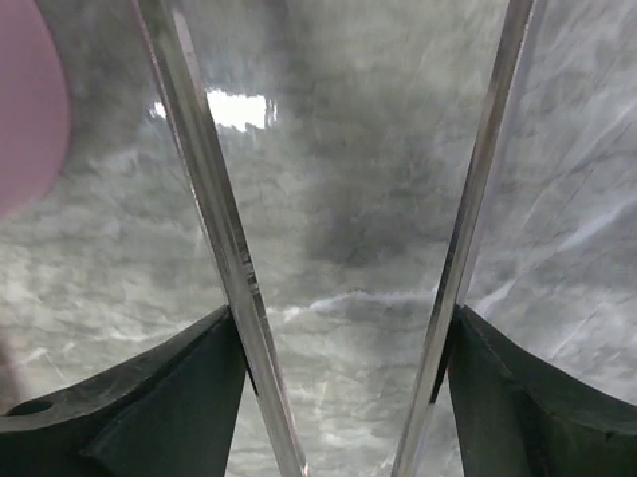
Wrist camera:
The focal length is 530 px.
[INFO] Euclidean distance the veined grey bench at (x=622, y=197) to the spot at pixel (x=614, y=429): 10.1 cm.
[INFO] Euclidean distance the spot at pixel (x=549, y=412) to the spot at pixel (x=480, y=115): 8.7 cm.
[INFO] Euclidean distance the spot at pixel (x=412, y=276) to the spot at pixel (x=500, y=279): 2.8 cm.
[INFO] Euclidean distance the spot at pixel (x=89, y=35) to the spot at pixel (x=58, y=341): 12.4 cm.
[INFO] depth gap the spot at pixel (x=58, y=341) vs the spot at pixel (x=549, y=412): 14.4 cm.
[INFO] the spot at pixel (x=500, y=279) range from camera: 16.0 cm.
